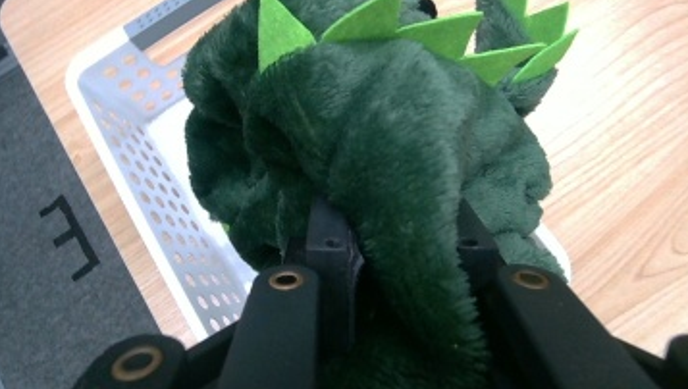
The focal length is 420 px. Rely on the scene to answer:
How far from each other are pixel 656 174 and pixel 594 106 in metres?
0.060

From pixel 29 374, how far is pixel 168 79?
93.9 cm

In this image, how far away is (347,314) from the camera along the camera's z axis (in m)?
0.077

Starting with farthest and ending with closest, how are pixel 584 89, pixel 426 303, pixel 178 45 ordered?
pixel 178 45 > pixel 584 89 > pixel 426 303

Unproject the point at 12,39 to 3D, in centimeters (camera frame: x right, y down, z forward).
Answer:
(-28.2, -13.2, 34.8)

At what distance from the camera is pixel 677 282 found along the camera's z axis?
266 mm

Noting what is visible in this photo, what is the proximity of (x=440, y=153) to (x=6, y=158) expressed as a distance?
1.246m

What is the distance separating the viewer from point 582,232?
278 millimetres

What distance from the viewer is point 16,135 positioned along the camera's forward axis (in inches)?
39.56

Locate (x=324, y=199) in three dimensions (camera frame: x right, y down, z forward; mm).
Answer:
(-4, 1, 87)

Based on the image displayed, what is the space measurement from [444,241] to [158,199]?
229mm

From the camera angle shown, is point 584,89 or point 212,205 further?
point 584,89

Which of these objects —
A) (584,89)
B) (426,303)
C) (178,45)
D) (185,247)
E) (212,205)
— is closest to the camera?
(426,303)

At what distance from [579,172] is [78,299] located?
3.291 feet

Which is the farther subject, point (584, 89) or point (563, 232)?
point (584, 89)

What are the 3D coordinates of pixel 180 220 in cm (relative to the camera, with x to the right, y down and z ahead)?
(-10.6, 1.7, 26.9)

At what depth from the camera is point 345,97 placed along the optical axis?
0.265 ft

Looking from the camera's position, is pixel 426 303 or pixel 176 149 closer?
pixel 426 303

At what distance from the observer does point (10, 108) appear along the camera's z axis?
1.021m

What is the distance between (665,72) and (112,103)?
38.5 cm

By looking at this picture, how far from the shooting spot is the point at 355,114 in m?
0.079

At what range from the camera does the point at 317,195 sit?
0.088 m

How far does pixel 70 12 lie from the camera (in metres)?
0.348
